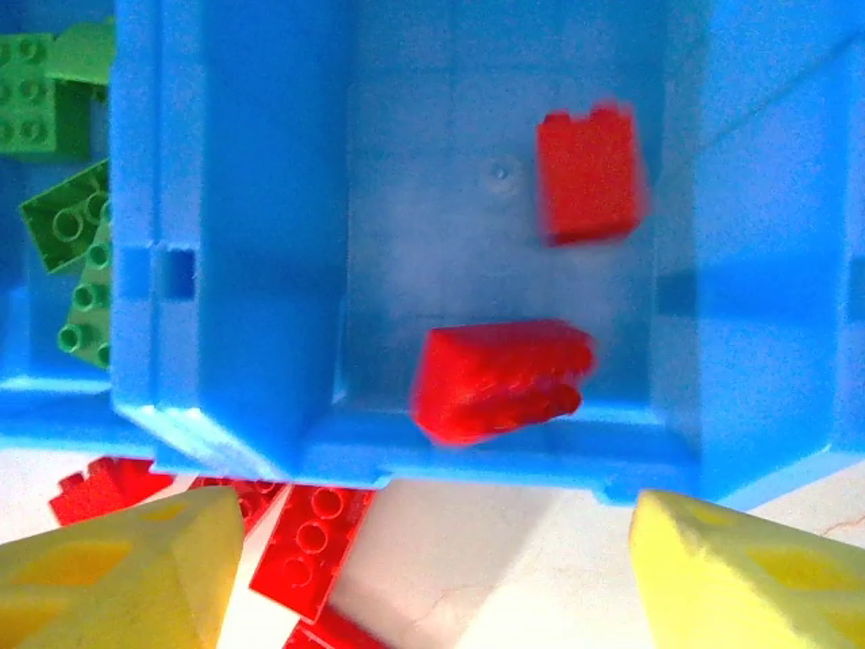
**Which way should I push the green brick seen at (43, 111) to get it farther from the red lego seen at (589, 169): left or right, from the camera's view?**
left

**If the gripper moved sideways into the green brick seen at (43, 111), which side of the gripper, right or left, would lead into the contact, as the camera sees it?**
left

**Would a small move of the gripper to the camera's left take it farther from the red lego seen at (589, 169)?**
yes

